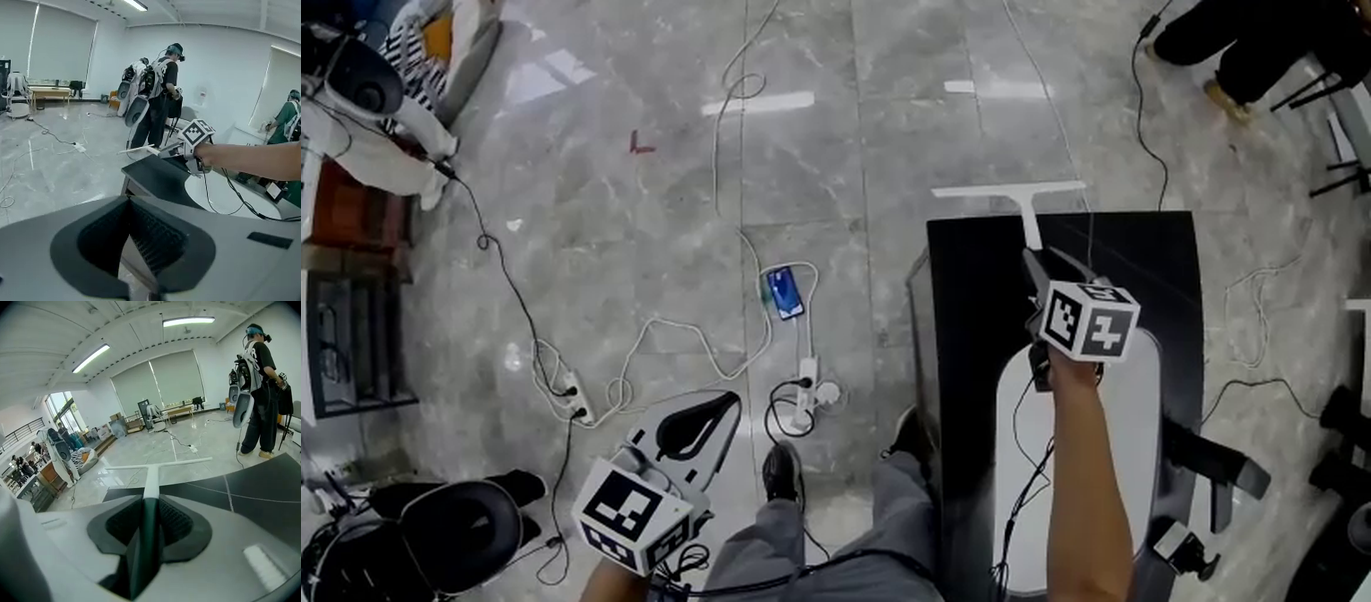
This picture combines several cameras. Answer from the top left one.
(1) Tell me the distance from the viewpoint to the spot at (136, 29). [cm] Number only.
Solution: 345.0
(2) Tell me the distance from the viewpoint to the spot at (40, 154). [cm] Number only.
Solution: 141.5
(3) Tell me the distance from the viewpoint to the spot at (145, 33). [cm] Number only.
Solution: 333.4
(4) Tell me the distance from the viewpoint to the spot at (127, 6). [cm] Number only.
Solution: 246.8
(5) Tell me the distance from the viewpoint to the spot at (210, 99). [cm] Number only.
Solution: 304.3
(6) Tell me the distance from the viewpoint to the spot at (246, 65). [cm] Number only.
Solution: 237.1
